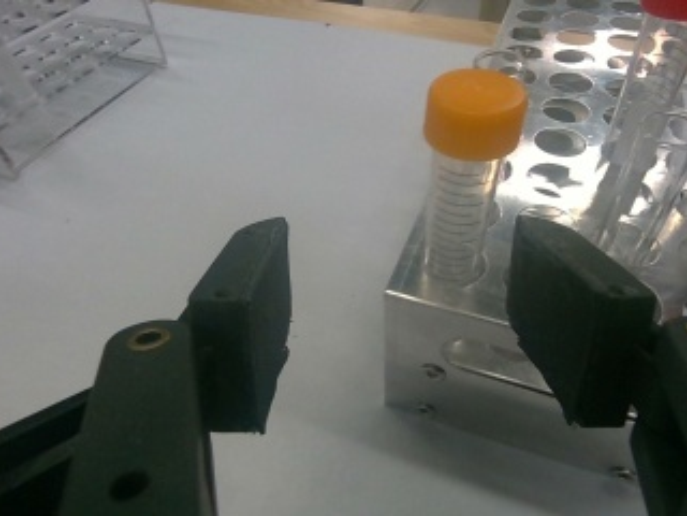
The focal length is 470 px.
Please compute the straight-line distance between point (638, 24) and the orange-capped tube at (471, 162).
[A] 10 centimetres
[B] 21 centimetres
B
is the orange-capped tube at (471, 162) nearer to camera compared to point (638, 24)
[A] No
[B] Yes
B
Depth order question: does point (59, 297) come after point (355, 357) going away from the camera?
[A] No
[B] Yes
B
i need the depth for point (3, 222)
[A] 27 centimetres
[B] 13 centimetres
A
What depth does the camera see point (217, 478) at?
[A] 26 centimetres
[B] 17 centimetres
B
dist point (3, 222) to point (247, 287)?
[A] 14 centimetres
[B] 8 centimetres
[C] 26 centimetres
C
